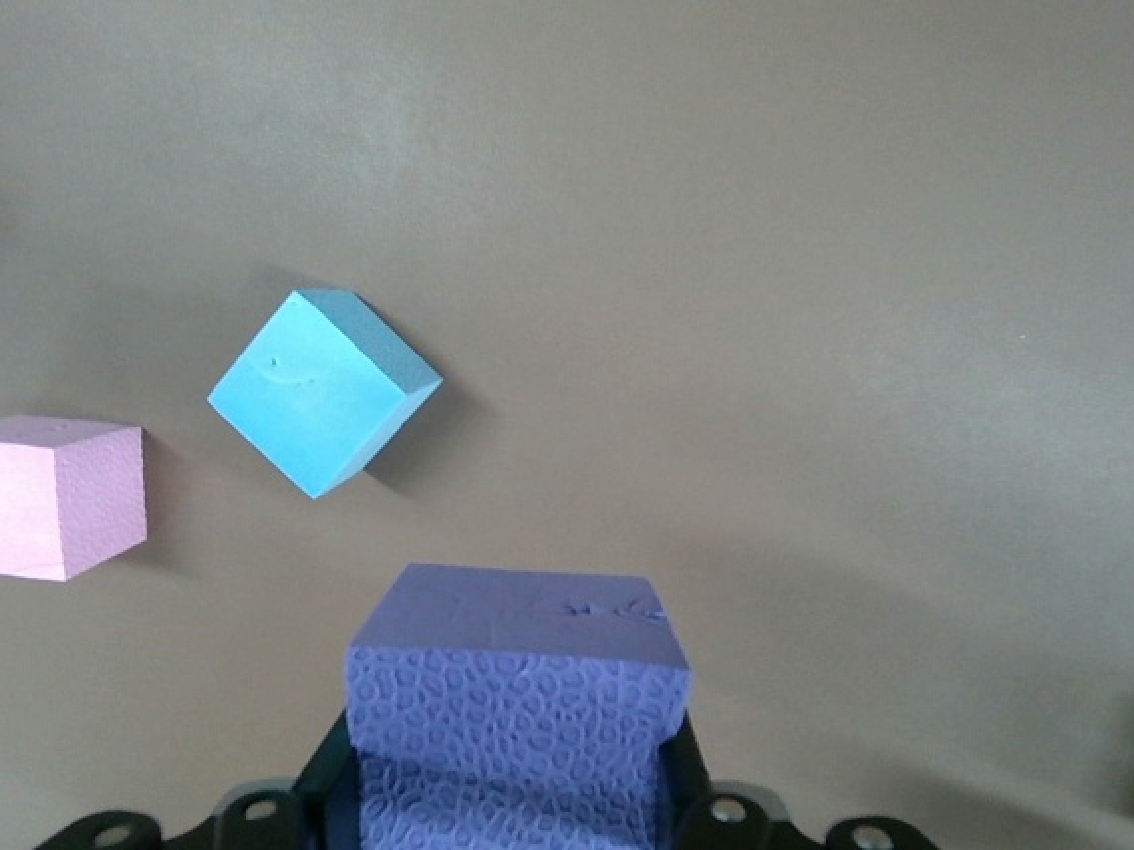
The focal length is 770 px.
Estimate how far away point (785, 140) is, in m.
0.320
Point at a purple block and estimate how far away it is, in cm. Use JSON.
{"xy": [519, 698], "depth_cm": 13.6}
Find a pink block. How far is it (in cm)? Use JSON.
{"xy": [32, 497], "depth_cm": 32.6}
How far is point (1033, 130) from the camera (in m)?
0.311
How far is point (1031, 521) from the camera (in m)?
0.348
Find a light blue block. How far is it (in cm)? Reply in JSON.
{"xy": [320, 390], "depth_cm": 30.3}
